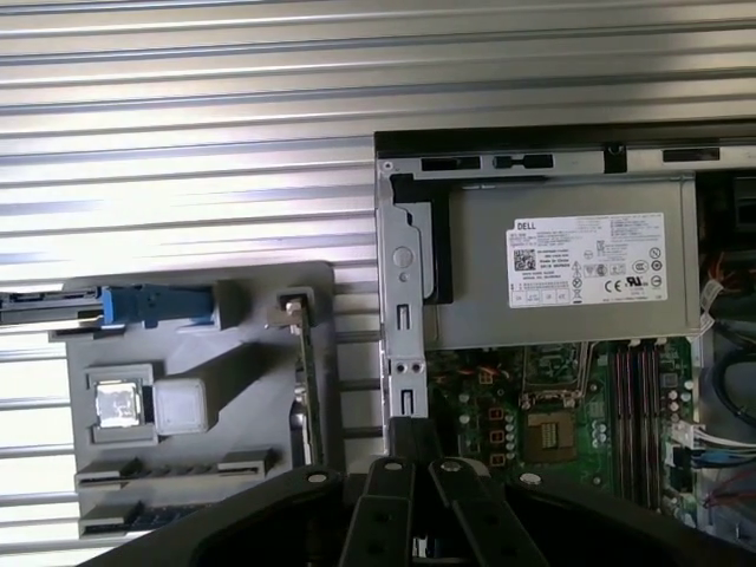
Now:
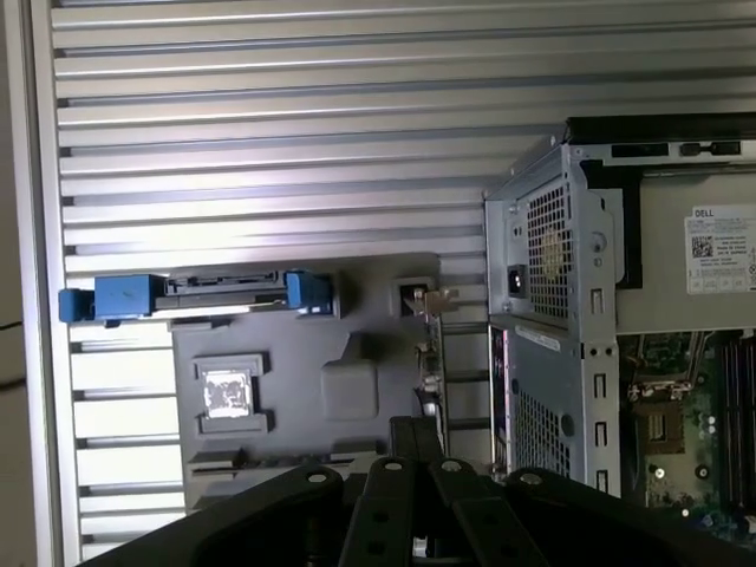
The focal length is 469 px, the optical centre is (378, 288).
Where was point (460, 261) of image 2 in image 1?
[355, 270]
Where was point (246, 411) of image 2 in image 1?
[136, 421]
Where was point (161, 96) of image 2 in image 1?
[53, 106]
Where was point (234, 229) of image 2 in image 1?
[128, 239]
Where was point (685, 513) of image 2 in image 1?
hidden
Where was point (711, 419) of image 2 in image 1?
[602, 427]
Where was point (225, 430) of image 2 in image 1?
[116, 440]
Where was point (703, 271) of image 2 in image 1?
[525, 284]
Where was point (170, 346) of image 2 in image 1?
[65, 356]
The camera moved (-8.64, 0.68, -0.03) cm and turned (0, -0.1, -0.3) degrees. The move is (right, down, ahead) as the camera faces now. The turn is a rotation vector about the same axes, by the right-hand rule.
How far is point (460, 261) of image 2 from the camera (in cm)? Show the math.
In image 1: (355, 270)
Lens distortion: small
Corrected for the turn = (355, 270) rotated by (0, 0.1, 0.3) degrees = (356, 270)
Parallax in x = 356 - 460 = -104 px
Pixels from centre = 356 - 378 = -22 px
Depth = (focal length * move right - pixels from centre * move ahead) / parallax = (469 * (-8.64) - (-22) * (-0.03)) / (-104) = (-4052.16 - 0.66) / (-104) = -4052.82 / (-104) = 39.0 cm
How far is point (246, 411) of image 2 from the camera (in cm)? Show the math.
In image 1: (136, 421)
Lens distortion: small
Corrected for the turn = (136, 421) rotated by (0, 0.1, 0.3) degrees = (136, 420)
Parallax in x = 136 - 246 = -110 px
Pixels from centre = 136 - 378 = -242 px
Depth = (focal length * move right - pixels from centre * move ahead) / parallax = (469 * (-8.64) - (-242) * (-0.03)) / (-110) = (-4052.16 - 7.26) / (-110) = -4059.42 / (-110) = 36.9 cm
